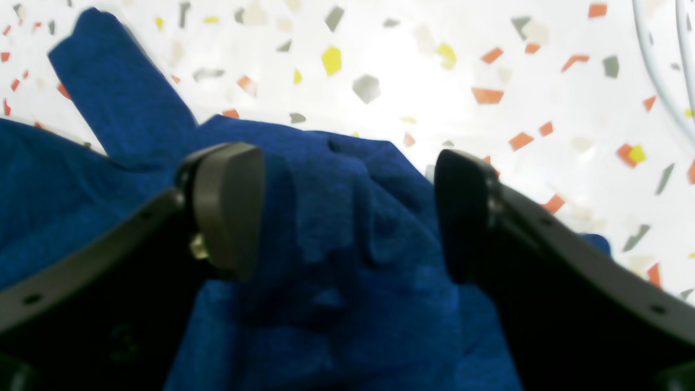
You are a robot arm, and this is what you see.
Q: What distance separates pixel <66, 49> from the camera? No need to be exact. Write numbers in words.
A: one hundred eighty millimetres
Q: the depth at pixel <171, 144>? No need to be exact. Write numbers in words.
A: one hundred fifty-four millimetres
Q: Looking at this photo, what's the depth of pixel <427, 153>? No need to be exact. Write numbers in words.
A: one hundred fifty-six millimetres
Q: Please estimate how far pixel <427, 153> lies from pixel <295, 64>. No need to be exact. Write numbers in words.
A: eighty-two millimetres
Q: Estimate, in the real 3D scene, the distance from pixel <66, 49> to pixel <664, 109>. No need to be exact. Write numbers in words.
A: three hundred fourteen millimetres
Q: How far away does pixel <664, 109> sit from the point where this was shot? No need to be exact. Write numbers in words.
A: one hundred thirty-six millimetres
Q: Estimate the camera's range to pixel <330, 98>. No need to be exact. Write numbers in words.
A: one hundred sixty-one millimetres
